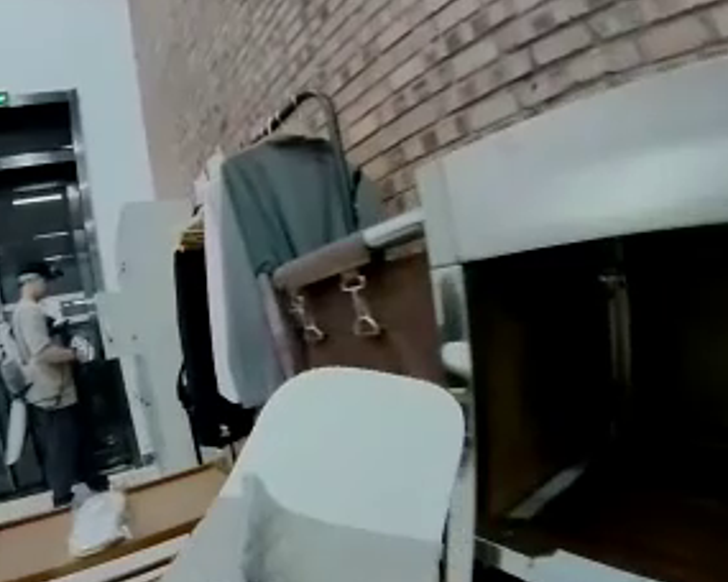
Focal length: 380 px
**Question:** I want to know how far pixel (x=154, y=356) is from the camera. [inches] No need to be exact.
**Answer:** About 75 inches.

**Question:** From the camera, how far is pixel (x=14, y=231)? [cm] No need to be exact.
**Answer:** About 229 centimeters.

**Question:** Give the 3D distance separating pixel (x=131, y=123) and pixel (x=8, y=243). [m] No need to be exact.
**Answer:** About 1.43 meters.

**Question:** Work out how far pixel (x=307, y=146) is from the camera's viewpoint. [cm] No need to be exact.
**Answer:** About 92 centimeters.

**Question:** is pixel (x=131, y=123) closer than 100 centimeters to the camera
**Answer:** No.

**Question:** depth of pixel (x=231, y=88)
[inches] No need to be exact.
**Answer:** About 65 inches.

